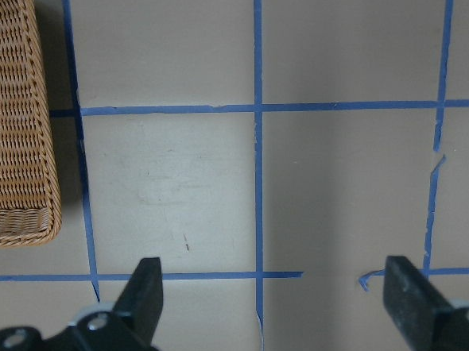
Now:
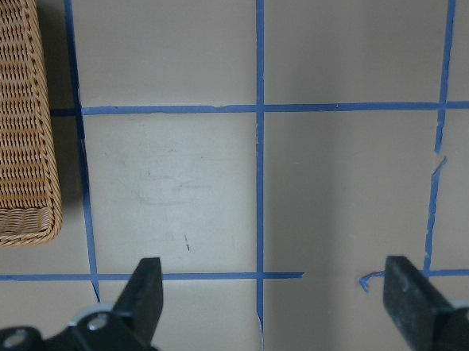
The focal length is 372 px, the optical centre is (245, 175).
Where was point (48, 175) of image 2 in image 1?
[48, 176]
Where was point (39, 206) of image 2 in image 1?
[38, 207]
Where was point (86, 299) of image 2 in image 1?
[86, 299]
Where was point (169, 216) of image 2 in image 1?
[168, 216]
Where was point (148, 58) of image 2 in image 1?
[146, 58]
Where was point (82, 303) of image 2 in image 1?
[82, 303]
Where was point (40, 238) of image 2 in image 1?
[40, 238]
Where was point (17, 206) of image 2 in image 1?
[16, 206]
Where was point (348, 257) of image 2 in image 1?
[347, 256]
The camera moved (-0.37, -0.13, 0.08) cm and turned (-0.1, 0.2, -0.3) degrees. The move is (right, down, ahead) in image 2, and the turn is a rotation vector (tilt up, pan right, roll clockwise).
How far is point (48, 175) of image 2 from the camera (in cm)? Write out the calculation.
Same point in image 1: (48, 176)
Lens distortion: small
With the camera's turn undone = (48, 176) rotated by (0.1, -0.2, 0.3) degrees = (46, 174)
Shift in x = 46 - 48 = -2 px, too small to triangulate
Estimated depth ~ 45.0 cm
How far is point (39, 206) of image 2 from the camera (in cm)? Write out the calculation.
Same point in image 1: (38, 207)
Lens distortion: small
With the camera's turn undone = (38, 207) rotated by (0.1, -0.2, 0.3) degrees = (36, 205)
Shift in x = 36 - 39 = -3 px, too small to triangulate
Estimated depth ~ 50.3 cm
